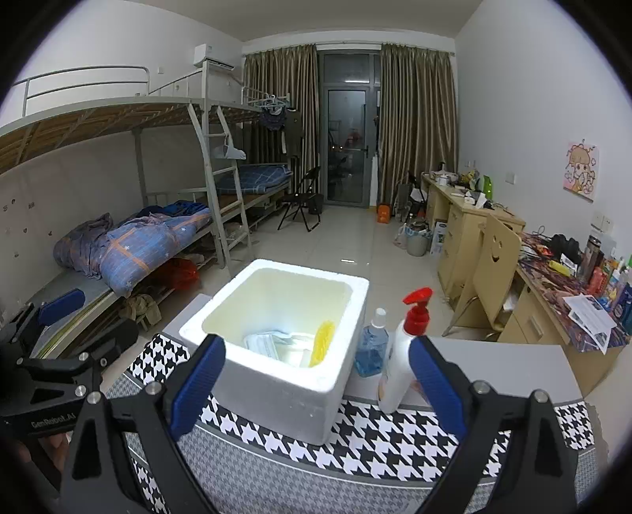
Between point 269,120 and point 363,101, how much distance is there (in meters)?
1.598

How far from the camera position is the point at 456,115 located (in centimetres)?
253.4

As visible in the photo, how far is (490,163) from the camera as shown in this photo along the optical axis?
5.978ft

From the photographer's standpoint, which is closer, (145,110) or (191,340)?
(191,340)

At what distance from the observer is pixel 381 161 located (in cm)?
319.3

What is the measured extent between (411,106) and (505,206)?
82.29 inches

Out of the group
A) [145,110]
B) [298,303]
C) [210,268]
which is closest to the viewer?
[298,303]

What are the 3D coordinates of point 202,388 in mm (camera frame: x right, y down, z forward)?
(-46, 49, 82)

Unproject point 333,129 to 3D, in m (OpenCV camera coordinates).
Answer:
(0.265, -2.158, 3.305)

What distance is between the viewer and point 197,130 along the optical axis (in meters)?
1.368

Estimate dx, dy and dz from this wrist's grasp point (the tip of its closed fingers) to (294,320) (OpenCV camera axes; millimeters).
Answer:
(-35, 43, 244)

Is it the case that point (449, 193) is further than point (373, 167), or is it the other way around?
point (373, 167)

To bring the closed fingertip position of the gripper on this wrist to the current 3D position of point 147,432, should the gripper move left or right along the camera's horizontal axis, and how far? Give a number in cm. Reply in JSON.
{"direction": "left", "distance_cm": 5.2}

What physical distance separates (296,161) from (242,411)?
12.076 ft

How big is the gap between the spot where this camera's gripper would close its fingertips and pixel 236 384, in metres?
0.154

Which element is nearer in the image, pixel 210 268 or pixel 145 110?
pixel 145 110

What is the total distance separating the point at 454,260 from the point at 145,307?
2232 mm

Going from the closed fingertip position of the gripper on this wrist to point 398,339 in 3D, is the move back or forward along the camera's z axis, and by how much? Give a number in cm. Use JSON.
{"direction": "forward", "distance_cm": 12.7}

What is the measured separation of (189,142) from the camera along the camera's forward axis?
2.412 m

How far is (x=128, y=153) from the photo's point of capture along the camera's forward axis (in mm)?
1625

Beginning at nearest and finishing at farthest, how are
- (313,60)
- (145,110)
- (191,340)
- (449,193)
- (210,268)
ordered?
(191,340)
(145,110)
(449,193)
(210,268)
(313,60)

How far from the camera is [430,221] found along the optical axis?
7.860ft

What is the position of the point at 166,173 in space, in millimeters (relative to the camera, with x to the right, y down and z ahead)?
(-1703, -1090, 2212)

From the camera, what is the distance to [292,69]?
273.7 centimetres

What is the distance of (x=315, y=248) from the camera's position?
8.231 ft

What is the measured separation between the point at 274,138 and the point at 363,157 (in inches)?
55.77

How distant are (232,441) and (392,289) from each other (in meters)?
1.773
